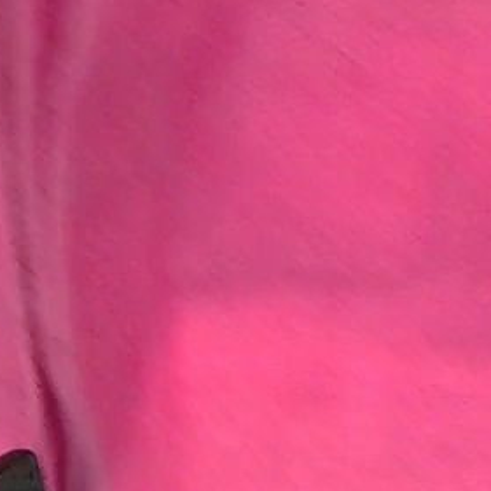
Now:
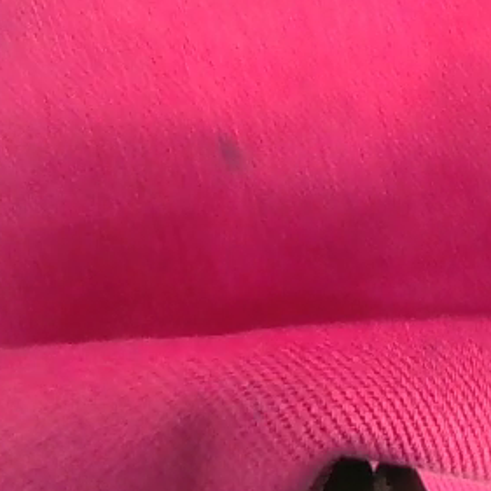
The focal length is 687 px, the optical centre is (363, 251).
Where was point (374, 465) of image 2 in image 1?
on the gripper
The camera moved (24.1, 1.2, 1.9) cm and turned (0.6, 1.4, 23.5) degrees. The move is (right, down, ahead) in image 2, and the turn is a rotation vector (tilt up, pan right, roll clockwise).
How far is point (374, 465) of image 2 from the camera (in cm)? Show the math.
Match in image 1: it moves with the camera, so can't triangulate
Estimated depth ≈ 8.7 cm
